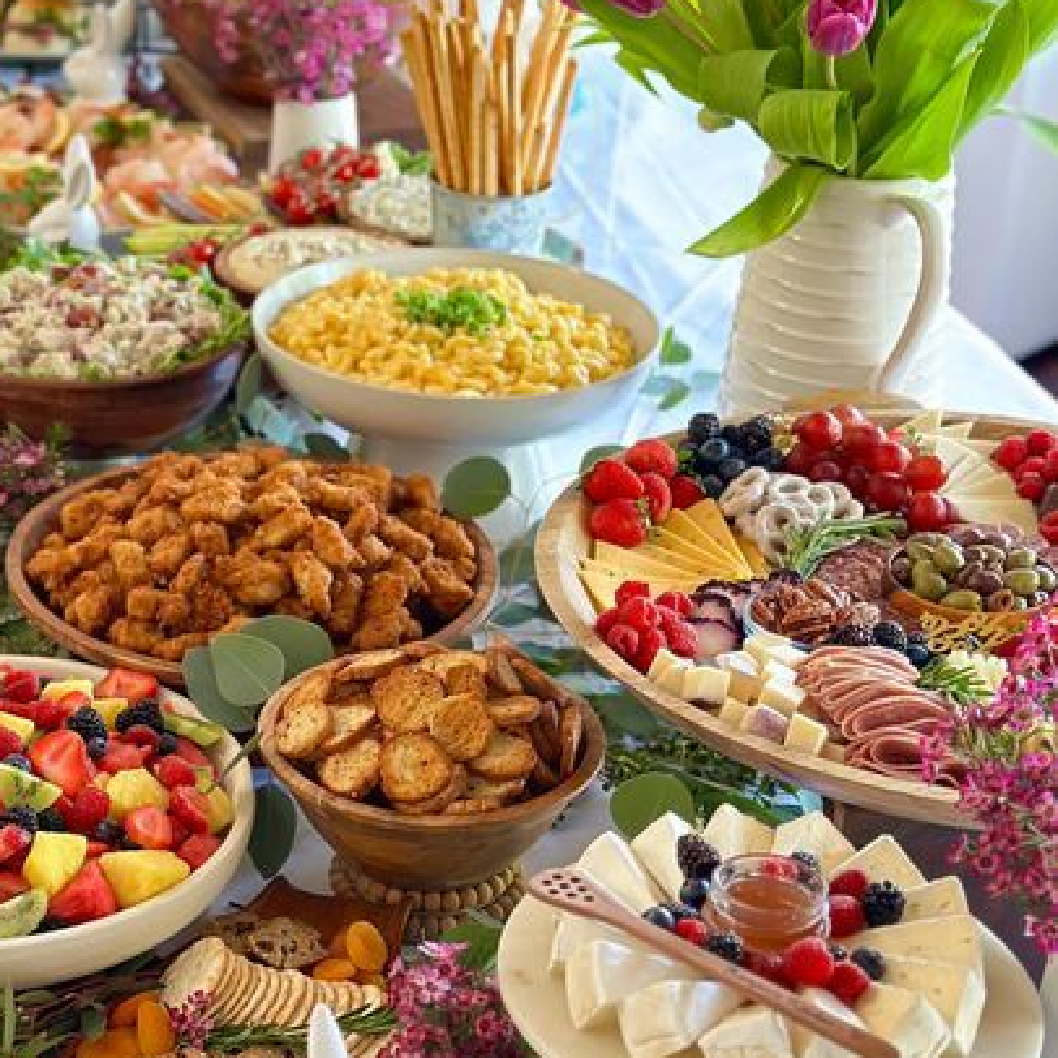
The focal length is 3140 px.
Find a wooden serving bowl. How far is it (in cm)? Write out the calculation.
Pixel: (173, 665)
Endpoints: (6, 582), (491, 603)
Apparent size = √((491 − 6)² + (603 − 582)²) = 485 px
Real size ≈ 33.2 cm
Depth = focal length × real size ÷ apparent size = 3140 × 33.2 ÷ 485 = 214.9 cm
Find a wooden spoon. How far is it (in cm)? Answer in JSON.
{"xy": [702, 960], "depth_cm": 157.5}
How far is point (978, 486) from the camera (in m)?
2.202
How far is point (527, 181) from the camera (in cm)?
271.8
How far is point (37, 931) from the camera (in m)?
1.815
